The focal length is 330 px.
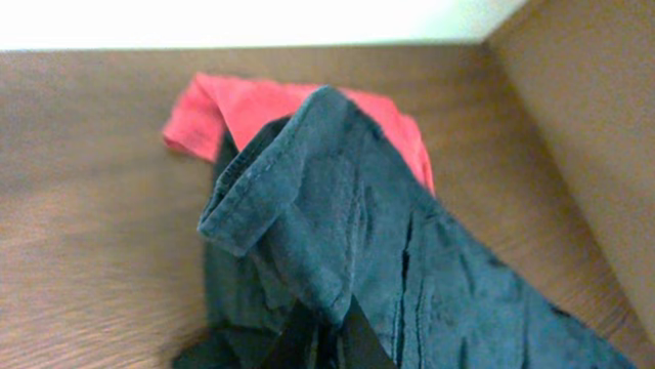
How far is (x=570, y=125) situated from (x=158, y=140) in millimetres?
486

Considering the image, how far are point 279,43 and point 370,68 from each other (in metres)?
0.112

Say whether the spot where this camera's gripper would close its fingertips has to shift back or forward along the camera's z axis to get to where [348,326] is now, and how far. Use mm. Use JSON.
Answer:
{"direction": "back", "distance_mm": 26}

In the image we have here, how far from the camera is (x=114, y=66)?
10.68 inches

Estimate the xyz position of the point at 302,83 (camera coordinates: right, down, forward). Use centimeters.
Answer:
(-2.3, -10.3, 34.3)

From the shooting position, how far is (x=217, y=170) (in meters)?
0.271

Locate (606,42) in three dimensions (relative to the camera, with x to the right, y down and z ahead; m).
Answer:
(0.326, -0.163, 0.381)

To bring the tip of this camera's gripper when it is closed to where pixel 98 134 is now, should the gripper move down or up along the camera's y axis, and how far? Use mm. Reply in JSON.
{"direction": "up", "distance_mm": 71}

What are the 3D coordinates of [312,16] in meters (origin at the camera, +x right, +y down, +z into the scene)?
(-0.012, -0.163, 0.324)

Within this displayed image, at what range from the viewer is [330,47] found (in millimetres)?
377

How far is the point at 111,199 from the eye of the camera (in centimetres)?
23.5

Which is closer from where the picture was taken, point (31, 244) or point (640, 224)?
point (31, 244)

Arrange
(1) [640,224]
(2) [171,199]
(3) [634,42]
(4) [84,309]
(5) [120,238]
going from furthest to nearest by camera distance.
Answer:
(1) [640,224], (3) [634,42], (2) [171,199], (5) [120,238], (4) [84,309]

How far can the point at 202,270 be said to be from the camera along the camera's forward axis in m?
0.241

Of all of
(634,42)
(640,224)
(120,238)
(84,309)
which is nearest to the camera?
(84,309)

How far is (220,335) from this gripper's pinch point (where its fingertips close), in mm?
167

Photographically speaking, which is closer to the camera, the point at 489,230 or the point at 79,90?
the point at 79,90

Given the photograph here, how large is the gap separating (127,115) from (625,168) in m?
0.529

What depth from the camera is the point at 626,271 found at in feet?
1.343

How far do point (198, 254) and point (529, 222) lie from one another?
1.233ft

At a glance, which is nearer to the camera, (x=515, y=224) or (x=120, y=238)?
(x=120, y=238)

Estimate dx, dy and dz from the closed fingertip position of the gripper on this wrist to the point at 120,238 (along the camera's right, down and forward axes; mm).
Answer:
(-141, 3, 133)

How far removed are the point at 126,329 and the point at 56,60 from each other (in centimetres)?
21.0

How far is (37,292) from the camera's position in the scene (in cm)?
20.1

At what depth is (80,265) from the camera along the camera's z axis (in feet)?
0.701

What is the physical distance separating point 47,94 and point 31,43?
0.136 feet

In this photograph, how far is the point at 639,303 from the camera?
40.6 centimetres
